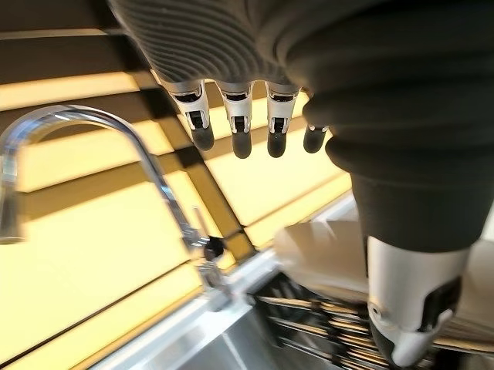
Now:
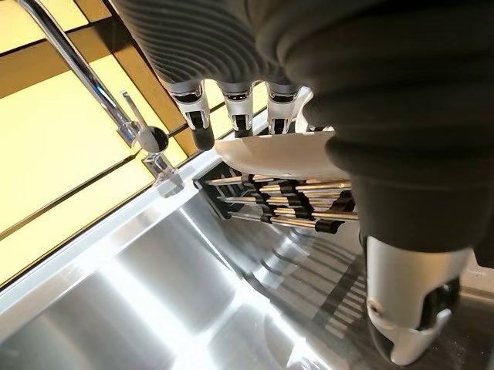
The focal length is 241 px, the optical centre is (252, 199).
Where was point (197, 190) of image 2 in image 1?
[251, 307]
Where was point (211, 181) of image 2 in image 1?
[267, 298]
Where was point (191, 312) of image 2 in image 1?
out of view
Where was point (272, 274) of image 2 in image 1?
out of view
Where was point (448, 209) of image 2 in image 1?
on the gripper
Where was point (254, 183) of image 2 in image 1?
[325, 313]
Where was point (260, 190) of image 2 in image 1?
[330, 322]
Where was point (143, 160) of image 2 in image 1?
[199, 267]
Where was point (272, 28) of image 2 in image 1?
on the gripper
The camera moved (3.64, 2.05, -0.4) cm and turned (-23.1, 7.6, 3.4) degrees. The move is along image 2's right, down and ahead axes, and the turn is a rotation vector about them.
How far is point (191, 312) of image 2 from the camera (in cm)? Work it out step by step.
Match in image 1: out of view, so can't triangulate
Depth by eye ≈ 39.8 cm
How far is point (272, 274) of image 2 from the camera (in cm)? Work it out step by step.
Match in image 1: out of view, so can't triangulate
Depth by eye ≈ 44.3 cm
